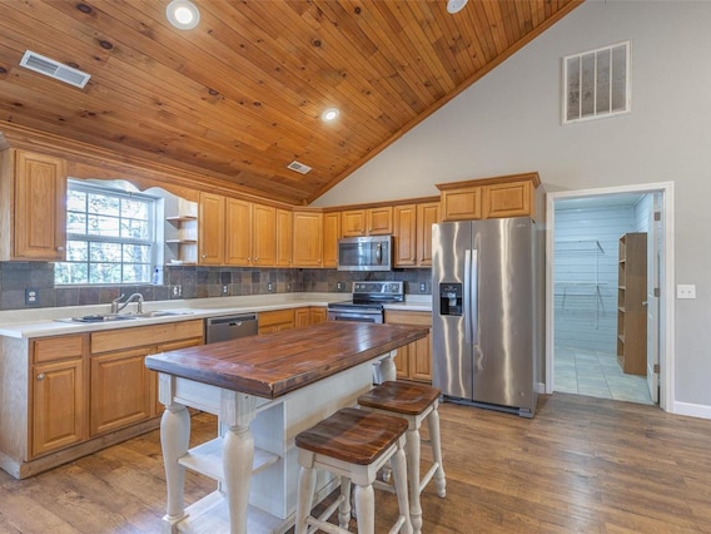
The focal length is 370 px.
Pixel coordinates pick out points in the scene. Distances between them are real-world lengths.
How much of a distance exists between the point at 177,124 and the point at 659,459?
4.65 meters

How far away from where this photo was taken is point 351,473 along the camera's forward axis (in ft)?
4.73

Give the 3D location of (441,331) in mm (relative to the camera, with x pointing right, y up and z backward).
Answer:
(877, -655, -3737)

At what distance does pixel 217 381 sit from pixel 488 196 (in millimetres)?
3097

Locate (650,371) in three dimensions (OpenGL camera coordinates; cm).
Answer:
(318, -113, -388)

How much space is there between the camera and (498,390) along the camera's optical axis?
343cm

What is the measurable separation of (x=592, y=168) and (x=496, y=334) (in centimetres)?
199

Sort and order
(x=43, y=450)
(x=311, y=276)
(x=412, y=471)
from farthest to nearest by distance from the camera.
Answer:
1. (x=311, y=276)
2. (x=43, y=450)
3. (x=412, y=471)

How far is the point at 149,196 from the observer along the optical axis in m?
3.90

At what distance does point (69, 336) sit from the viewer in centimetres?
260

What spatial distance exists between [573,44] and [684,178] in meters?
1.76

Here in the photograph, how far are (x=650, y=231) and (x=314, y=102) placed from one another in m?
3.80

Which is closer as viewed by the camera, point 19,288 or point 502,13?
point 19,288

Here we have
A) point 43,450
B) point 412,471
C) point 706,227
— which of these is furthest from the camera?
point 706,227

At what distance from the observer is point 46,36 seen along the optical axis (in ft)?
7.76

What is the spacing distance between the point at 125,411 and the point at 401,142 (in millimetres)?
4122

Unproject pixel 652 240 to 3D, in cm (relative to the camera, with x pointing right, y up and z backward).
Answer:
(313, 28, -379)

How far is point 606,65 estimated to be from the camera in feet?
12.0

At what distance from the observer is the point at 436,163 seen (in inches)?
181

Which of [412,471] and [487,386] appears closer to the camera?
[412,471]

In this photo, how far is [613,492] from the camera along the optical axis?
2.17m

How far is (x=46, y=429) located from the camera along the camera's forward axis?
8.21ft

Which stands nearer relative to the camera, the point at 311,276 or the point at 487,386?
the point at 487,386
